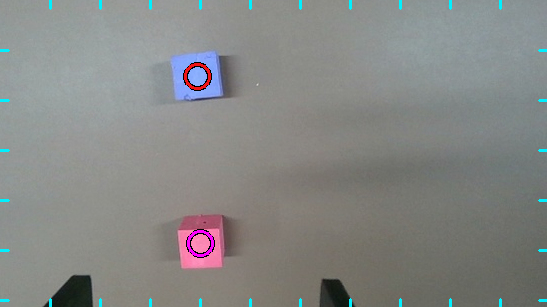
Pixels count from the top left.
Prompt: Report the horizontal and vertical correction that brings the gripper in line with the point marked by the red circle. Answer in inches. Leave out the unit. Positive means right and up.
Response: [-1.4, 5.3]

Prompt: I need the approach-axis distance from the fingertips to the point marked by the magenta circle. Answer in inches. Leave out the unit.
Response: 15.0

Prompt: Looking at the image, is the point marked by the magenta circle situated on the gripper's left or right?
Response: left

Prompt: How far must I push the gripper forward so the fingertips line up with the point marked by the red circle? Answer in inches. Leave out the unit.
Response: 14.3

